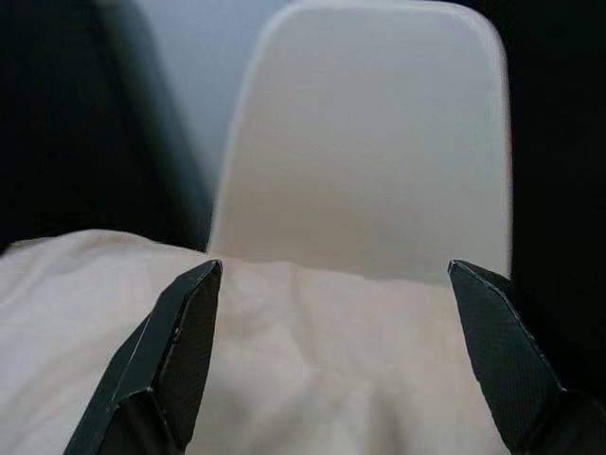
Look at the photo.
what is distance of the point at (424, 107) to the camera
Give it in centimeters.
32.7 centimeters

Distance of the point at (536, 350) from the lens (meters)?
0.071 meters

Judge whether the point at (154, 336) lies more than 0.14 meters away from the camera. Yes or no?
no

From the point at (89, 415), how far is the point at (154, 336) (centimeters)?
1.6 centimeters

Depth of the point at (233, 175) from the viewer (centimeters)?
42.9 centimeters

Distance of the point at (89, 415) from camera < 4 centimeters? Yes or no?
no

